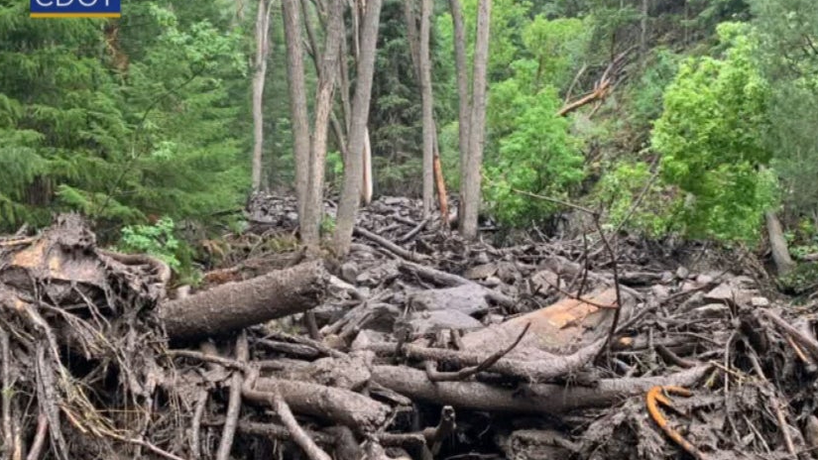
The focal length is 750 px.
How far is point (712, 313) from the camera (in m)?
6.066
